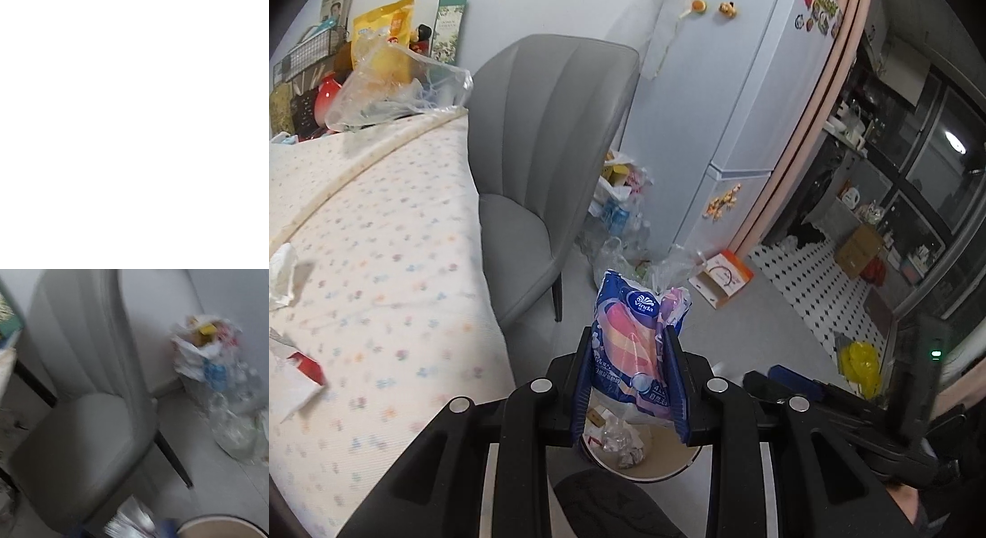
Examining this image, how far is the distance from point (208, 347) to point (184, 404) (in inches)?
16.58

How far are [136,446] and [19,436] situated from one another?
0.873m

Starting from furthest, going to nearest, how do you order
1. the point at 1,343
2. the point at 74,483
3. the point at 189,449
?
the point at 189,449 > the point at 1,343 > the point at 74,483

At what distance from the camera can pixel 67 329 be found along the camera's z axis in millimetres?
751

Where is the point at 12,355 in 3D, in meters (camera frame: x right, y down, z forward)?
(-0.284, -0.126, 0.549)

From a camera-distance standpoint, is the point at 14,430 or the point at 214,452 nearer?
the point at 214,452

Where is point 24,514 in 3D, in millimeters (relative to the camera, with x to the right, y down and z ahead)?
(-578, 561, 1144)

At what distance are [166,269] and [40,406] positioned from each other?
897 millimetres

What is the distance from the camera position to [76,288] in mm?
660

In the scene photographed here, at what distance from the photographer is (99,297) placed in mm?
466

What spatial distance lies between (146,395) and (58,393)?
428 millimetres

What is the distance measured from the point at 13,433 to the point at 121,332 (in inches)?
38.41

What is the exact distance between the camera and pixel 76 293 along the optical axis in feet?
2.200

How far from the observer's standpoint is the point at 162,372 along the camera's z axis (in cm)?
128.1

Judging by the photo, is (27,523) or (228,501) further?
(27,523)

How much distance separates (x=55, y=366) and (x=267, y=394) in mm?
813

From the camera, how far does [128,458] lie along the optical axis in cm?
58.8

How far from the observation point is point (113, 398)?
2.551 feet

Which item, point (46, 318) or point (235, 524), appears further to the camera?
point (46, 318)

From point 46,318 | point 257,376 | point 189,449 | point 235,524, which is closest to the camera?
point 235,524

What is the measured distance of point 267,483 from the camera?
79.6 centimetres

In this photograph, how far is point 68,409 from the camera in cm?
84.3

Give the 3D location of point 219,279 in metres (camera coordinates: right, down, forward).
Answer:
(0.324, -0.493, 0.855)
